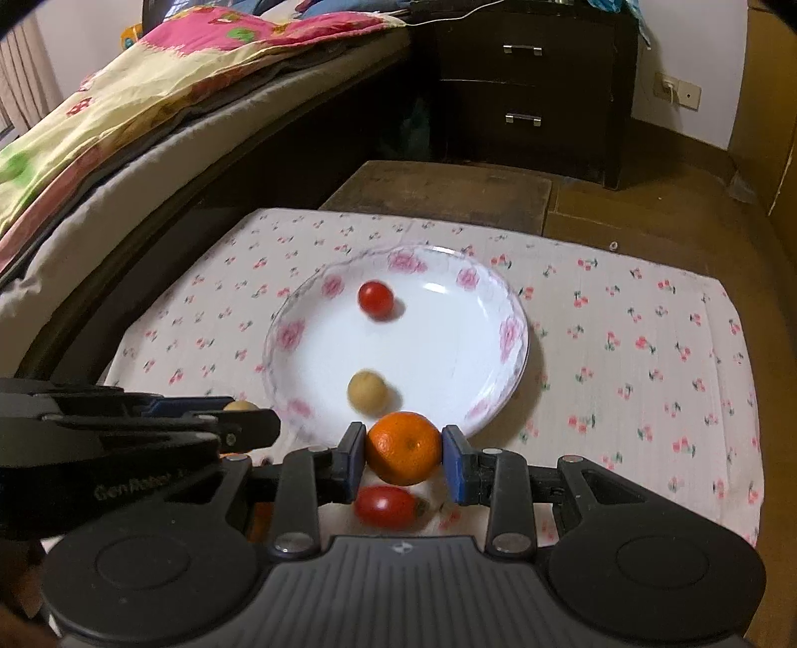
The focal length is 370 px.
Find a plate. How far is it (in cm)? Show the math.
Location: (513, 329)
Edges: (264, 351), (529, 335)
Apparent size = √((529 - 264)² + (351 - 335)²) = 265 px
Physical size ≈ 18.6 cm
Distance = focal length × physical size / apparent size = 370 × 18.6 / 265 = 26.0 cm
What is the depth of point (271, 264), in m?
0.377
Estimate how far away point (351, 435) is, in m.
0.127
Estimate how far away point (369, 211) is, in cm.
43.1
